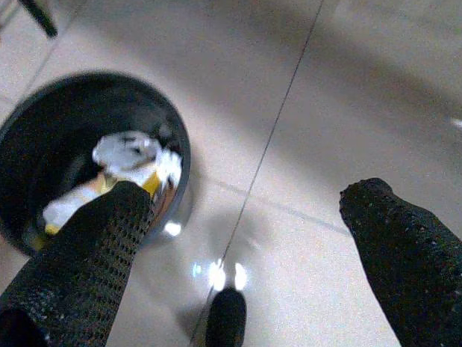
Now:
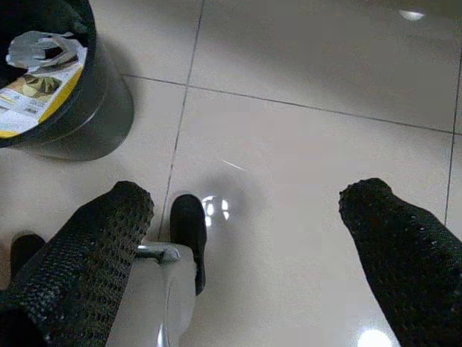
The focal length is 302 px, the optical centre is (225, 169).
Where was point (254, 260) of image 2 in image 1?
out of view
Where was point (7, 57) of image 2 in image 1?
[94, 153]
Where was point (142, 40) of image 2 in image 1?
[213, 140]
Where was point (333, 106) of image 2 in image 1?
hidden
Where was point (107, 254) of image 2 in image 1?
on the gripper
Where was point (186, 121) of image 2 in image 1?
[241, 229]
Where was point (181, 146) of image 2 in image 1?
[231, 254]
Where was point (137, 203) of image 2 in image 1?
on the gripper
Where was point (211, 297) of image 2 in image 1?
out of view
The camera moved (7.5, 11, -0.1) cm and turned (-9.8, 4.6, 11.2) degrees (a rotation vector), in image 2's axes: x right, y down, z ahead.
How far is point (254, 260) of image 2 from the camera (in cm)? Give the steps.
Same point in image 1: out of view, so can't triangulate
Depth by eye: about 59.1 cm
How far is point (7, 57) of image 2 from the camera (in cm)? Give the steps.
Same point in image 1: (94, 153)
Lens distortion: small
Corrected for the turn = (94, 153) rotated by (9.8, -4.6, -11.2) degrees = (56, 129)
Disparity in y = 129 - 57 = 72 px
Pixels from centre = 129 - 169 = -40 px
Depth = (focal length * move down - pixels from centre * move ahead) / disparity = (302 * 11 - (-40) * (-0.1)) / 72 = (3322 - 4) / 72 = 3318 / 72 = 46.1 cm
